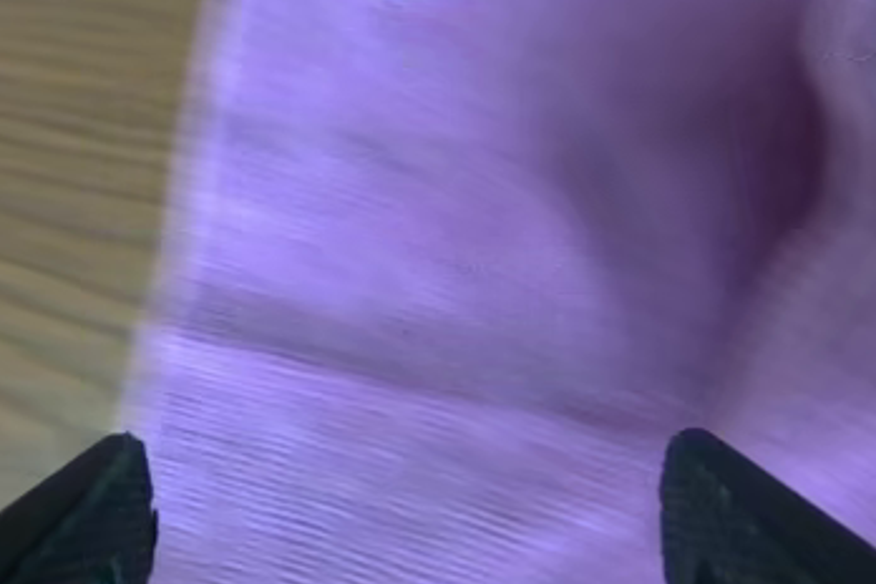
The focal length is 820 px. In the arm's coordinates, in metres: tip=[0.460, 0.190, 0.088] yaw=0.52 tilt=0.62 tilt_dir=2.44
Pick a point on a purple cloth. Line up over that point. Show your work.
Purple cloth: at (617, 197)
Where the gripper would land: (496, 411)
Offset right in the image ~ 0.029 m
Offset up in the image ~ 0.048 m
Image right, in the arm's axes = (cos(yaw), sin(yaw)) = (cos(0.52), sin(0.52)) = (0.868, 0.497)
Image up, in the arm's axes = (-sin(yaw), cos(yaw)) = (-0.497, 0.868)
Move = offset right * image right + offset up * image up = 0.029 * (0.868, 0.497) + 0.048 * (-0.497, 0.868) = (0.001, 0.056) m
Target = tip + move = (0.460, 0.190) + (0.001, 0.056) = (0.461, 0.246) m
Distance to move = sqrt(0.001**2 + 0.056**2) = 0.056 m
Already lined up (within 0.02 m)? 0.056 >= 0.02, so no
